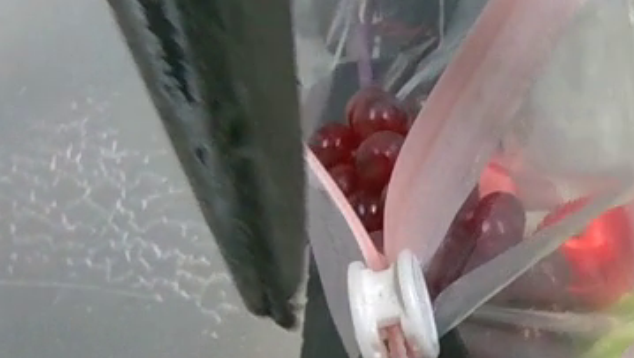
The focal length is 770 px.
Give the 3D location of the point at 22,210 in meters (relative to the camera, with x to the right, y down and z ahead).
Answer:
(-0.205, 0.024, 0.585)

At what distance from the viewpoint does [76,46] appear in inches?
23.88

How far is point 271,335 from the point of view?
47.8 cm

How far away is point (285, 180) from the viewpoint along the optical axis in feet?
0.27

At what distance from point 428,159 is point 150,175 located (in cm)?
44.4

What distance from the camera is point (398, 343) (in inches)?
4.19

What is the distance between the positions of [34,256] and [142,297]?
95 mm

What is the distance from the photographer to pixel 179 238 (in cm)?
52.4

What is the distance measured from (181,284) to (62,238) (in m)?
0.10

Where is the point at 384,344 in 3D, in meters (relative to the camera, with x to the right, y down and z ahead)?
(0.009, 0.023, 0.106)

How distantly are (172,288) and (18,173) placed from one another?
0.529 feet

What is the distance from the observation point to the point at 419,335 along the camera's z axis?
0.11 meters

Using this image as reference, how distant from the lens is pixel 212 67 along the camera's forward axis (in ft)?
0.22

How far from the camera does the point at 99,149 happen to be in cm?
57.2

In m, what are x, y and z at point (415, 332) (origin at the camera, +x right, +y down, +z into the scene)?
(0.014, 0.021, 0.106)

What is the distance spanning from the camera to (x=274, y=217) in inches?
3.17

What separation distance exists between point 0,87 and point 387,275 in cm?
57.6
